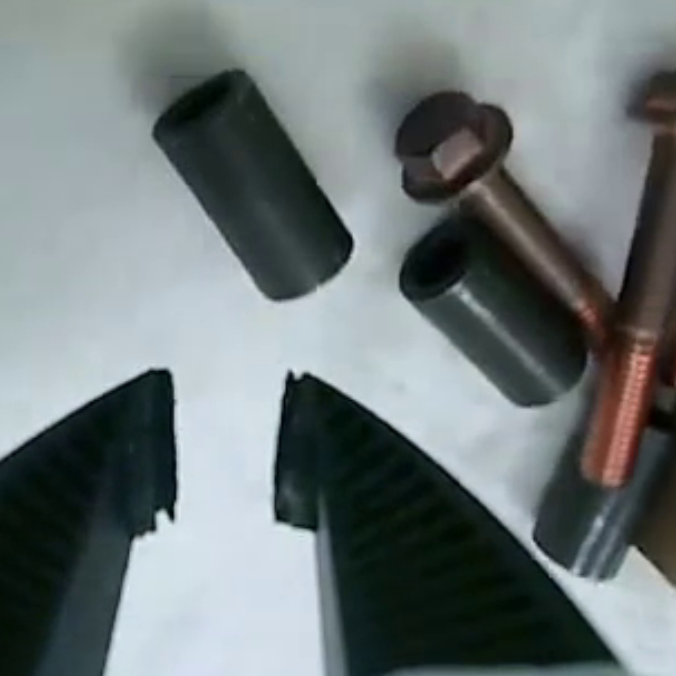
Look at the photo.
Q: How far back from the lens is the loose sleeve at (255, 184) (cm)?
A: 16.1
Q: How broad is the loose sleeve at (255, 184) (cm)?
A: 1.8
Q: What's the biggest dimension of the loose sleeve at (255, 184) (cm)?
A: 4.0
